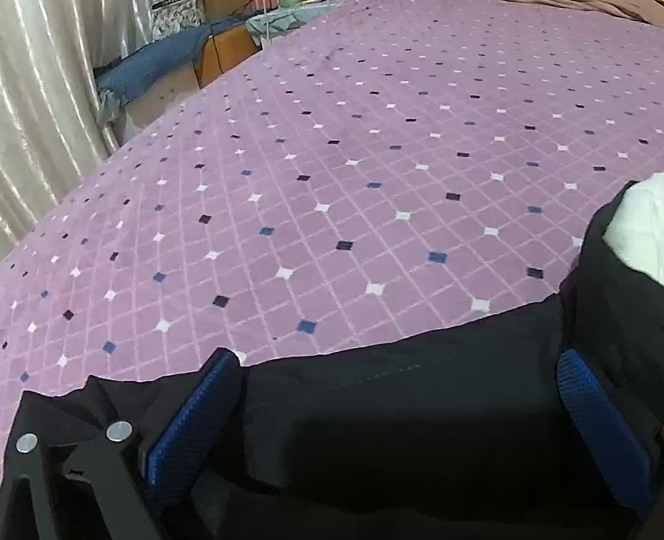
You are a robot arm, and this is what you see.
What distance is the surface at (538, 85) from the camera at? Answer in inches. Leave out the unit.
14.2
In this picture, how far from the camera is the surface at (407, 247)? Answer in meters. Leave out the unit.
0.219
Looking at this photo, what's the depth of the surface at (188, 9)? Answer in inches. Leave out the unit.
53.8
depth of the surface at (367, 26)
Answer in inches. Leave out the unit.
26.4
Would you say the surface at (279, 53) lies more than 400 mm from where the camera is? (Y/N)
Y
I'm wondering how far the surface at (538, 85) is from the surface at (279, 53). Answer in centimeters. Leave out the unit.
45.9
